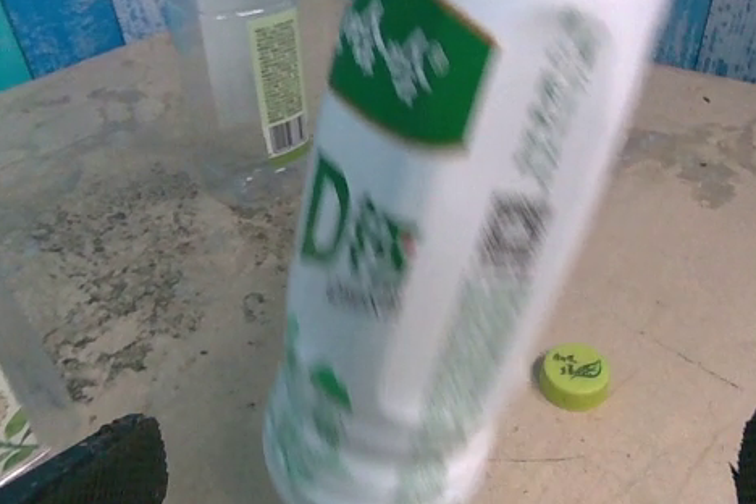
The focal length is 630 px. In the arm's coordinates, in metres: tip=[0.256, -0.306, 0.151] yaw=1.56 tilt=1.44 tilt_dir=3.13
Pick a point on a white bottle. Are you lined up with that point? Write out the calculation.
White bottle: at (501, 25)
Going straight down, the gripper lands: below the image
Gap right in the image: about 0.007 m
Gap up in the image: about 0.035 m
Image right, in the arm's axes = (cos(yaw), sin(yaw)) = (cos(1.56), sin(1.56)) = (0.011, 1.000)
Image up, in the arm's axes = (-sin(yaw), cos(yaw)) = (-1.000, 0.011)
Move = gap right * image right + gap up * image up = 0.007 * (0.011, 1.000) + 0.035 * (-1.000, 0.011) = (-0.035, 0.007) m
Target = tip + move = (0.256, -0.306) + (-0.035, 0.007) = (0.221, -0.299) m
Length of the move = sqrt((-0.035)^2 + 0.007^2) = 0.036 m
Lined up (within 0.02 m)? 0.036 >= 0.02, so no
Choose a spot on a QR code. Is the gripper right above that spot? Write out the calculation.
QR code: at (519, 218)
Going straight down, the gripper lands: below the image
Gap right in the image: about 0.012 m
Gap up in the image: about 0.034 m
Image right, in the arm's axes = (cos(yaw), sin(yaw)) = (cos(1.56), sin(1.56)) = (0.011, 1.000)
Image up, in the arm's axes = (-sin(yaw), cos(yaw)) = (-1.000, 0.011)
Move = gap right * image right + gap up * image up = 0.012 * (0.011, 1.000) + 0.034 * (-1.000, 0.011) = (-0.034, 0.012) m
Target = tip + move = (0.256, -0.306) + (-0.034, 0.012) = (0.222, -0.294) m
Length of the move = sqrt((-0.034)^2 + 0.012^2) = 0.036 m
Lined up (within 0.02 m)? 0.036 >= 0.02, so no
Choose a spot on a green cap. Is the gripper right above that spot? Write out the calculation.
Green cap: at (574, 375)
Going straight down, the gripper lands: below the image
Gap right in the image: about 0.055 m
Gap up in the image: about 0.129 m
Image right, in the arm's axes = (cos(yaw), sin(yaw)) = (cos(1.56), sin(1.56)) = (0.011, 1.000)
Image up, in the arm's axes = (-sin(yaw), cos(yaw)) = (-1.000, 0.011)
Move = gap right * image right + gap up * image up = 0.055 * (0.011, 1.000) + 0.129 * (-1.000, 0.011) = (-0.128, 0.056) m
Target = tip + move = (0.256, -0.306) + (-0.128, 0.056) = (0.128, -0.250) m
Length of the move = sqrt((-0.128)^2 + 0.056^2) = 0.140 m
Lined up (within 0.02 m)? 0.140 >= 0.02, so no
